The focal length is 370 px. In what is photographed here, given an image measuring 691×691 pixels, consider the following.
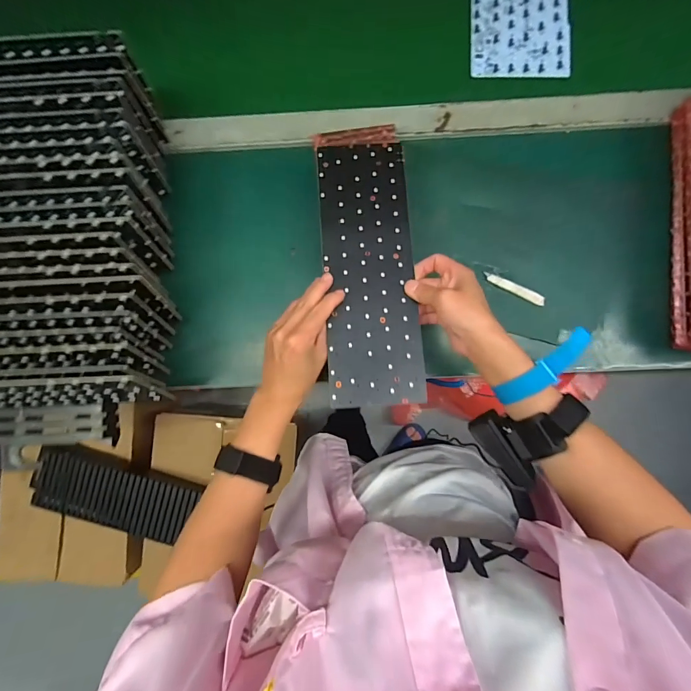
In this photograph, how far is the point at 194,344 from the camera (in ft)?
1.588

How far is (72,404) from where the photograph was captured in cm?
44.0

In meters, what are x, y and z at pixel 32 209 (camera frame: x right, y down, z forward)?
(-0.313, -0.136, 0.376)

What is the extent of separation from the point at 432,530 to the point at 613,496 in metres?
0.136

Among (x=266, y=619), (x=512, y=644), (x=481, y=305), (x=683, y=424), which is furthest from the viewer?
(x=683, y=424)

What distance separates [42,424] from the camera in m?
0.472

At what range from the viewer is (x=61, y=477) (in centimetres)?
90.9

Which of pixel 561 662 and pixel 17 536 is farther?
pixel 17 536

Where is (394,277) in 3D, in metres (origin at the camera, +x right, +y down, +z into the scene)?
(0.050, -0.070, 0.386)

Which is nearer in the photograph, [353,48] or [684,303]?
[684,303]

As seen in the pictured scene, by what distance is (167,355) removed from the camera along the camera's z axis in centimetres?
45.8

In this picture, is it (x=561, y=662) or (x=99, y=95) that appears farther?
(x=99, y=95)

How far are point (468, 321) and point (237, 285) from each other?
0.324m

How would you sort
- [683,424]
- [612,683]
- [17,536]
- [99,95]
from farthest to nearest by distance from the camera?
[683,424], [17,536], [99,95], [612,683]

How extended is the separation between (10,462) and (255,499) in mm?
357

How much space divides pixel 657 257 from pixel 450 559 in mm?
465

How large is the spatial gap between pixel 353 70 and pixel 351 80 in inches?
0.59

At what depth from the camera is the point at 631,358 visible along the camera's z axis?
0.464m

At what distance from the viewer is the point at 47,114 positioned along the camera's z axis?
1.225 feet

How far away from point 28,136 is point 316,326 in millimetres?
352

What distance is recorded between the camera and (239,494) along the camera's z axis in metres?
0.324

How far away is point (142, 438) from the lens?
0.988 m

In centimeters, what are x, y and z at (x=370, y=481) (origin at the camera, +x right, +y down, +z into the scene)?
(2.6, 14.1, 39.0)
